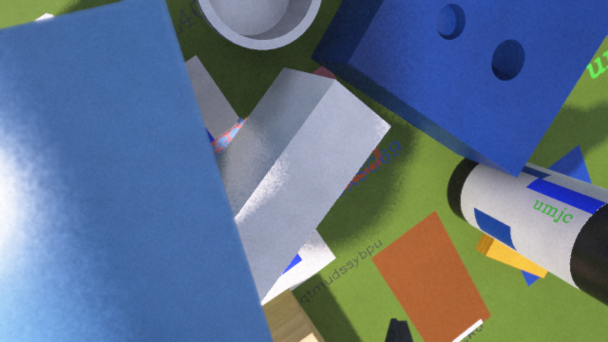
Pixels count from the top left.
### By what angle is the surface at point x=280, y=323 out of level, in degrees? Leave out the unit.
90

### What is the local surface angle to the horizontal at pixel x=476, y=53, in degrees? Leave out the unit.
0

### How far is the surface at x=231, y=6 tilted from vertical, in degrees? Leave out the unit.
90

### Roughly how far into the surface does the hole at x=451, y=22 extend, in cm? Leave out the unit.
0.8

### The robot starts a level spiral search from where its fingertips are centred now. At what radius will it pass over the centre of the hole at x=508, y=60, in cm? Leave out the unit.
16.6

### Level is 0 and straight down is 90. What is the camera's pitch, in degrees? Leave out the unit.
66

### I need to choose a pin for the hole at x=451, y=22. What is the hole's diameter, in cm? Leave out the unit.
1.6

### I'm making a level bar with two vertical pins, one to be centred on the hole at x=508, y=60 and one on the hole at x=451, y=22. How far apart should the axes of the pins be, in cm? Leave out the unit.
4.0

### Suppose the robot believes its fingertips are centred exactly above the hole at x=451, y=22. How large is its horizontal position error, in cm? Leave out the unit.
14.5

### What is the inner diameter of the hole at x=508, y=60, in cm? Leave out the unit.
2.0

